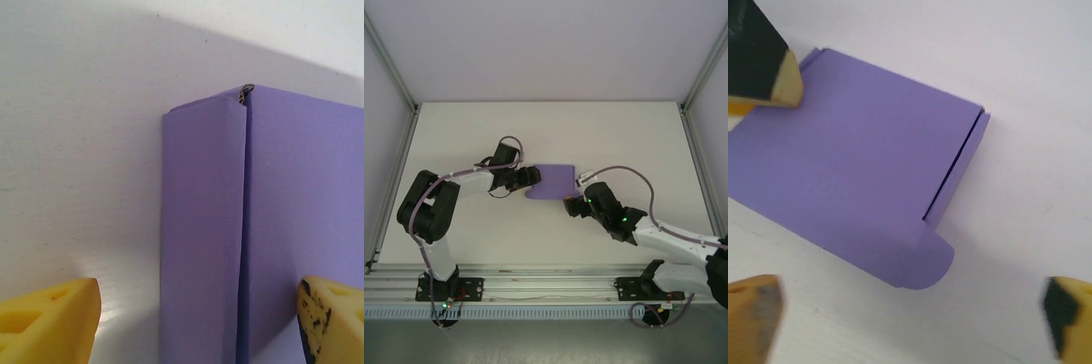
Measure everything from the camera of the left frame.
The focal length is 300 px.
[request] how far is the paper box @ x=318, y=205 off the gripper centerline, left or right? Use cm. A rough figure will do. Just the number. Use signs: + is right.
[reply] +4
